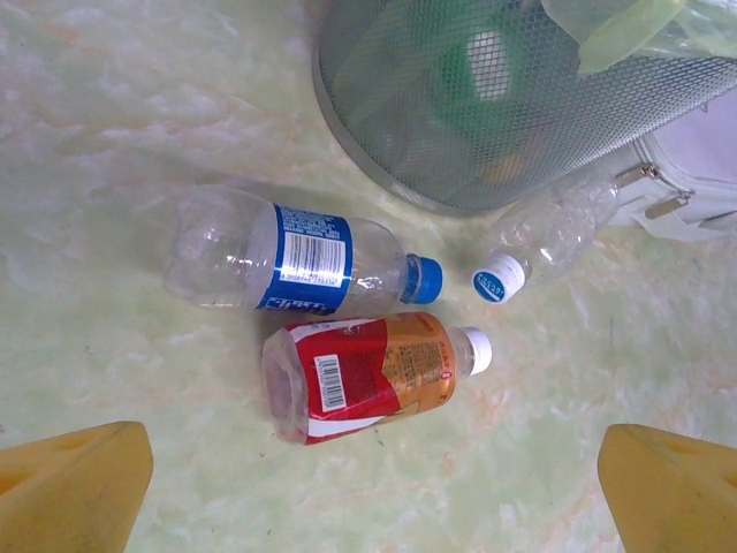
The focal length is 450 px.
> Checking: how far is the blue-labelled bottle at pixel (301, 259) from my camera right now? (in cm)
22.4
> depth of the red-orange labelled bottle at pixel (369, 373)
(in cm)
22.0
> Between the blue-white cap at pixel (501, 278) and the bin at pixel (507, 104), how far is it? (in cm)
11.3
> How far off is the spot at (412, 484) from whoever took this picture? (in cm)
27.5
